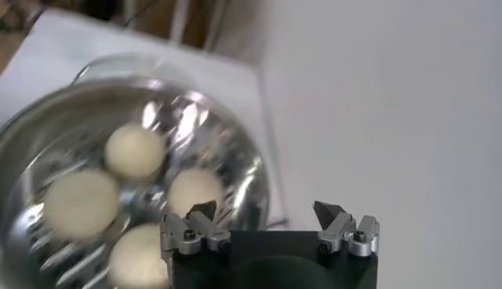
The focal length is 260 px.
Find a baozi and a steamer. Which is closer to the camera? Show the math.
Baozi: at (136, 151), depth ~ 33.5 cm
Steamer: at (227, 141), depth ~ 40.4 cm
Depths: 33.5 < 40.4
Closer to the camera: baozi
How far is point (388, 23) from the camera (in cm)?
40.9
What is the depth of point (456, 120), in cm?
29.3
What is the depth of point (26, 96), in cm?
50.5
